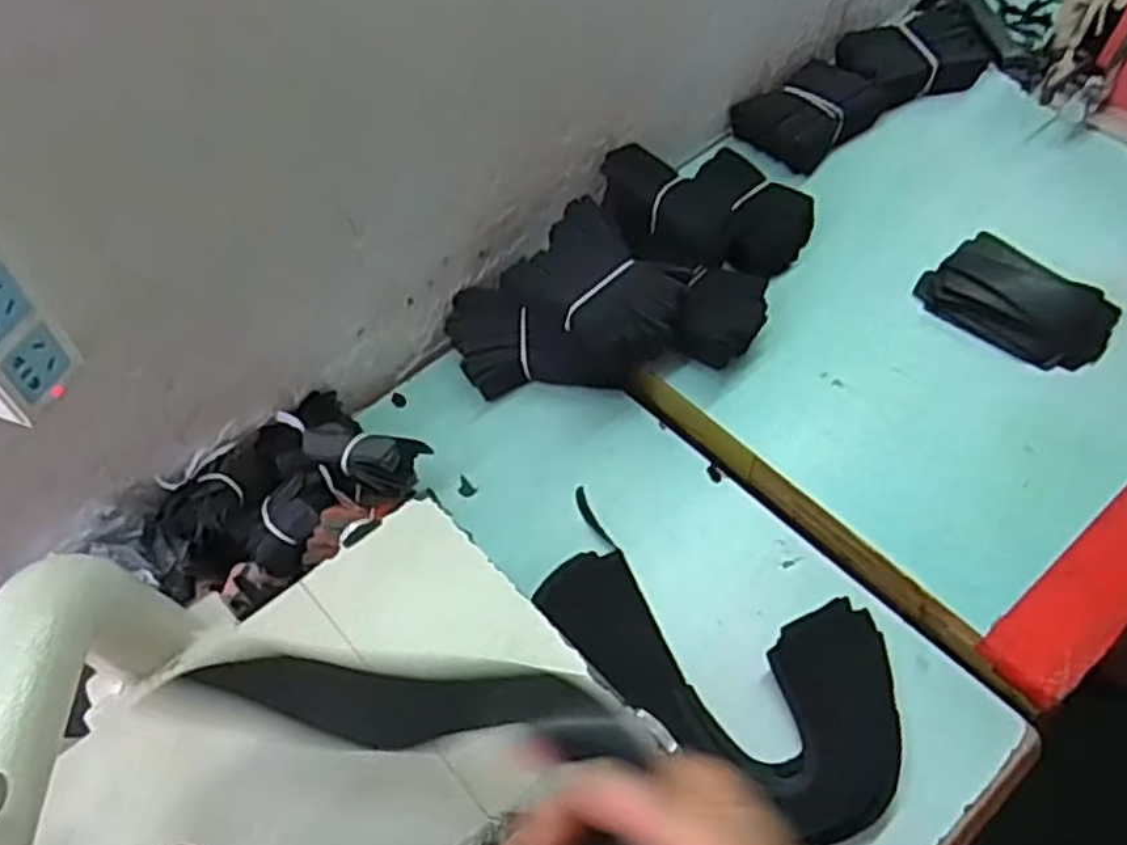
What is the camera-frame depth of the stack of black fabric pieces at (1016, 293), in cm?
70.5
